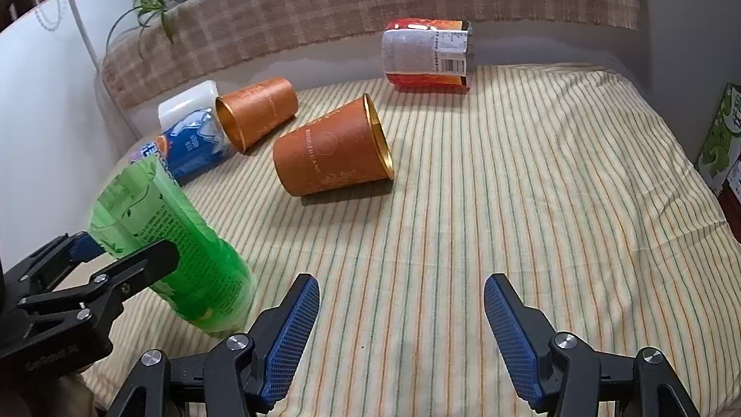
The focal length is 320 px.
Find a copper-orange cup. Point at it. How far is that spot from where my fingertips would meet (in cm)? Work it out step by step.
Where the fingertips would meet: pixel (405, 283), depth: about 12.9 cm
Copper-orange cup: pixel (337, 150), depth: about 22.1 cm
Forward = object depth - fingertip depth = 22.1 - 12.9 = 9.2 cm
Right of the fingertips: about -4.7 cm
Down from the fingertips: about -6.9 cm
Total distance = sqrt(forward^2 + right^2 + down^2) = sqrt(9.2^2 + (-4.7)^2 + (-6.9)^2) = 12.4 cm
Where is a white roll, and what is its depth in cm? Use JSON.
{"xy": [198, 97], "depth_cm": 35.6}
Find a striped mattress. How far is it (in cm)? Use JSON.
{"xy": [546, 176], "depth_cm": 23.5}
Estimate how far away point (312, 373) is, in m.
0.161
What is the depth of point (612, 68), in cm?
37.7
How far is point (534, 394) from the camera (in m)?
0.061
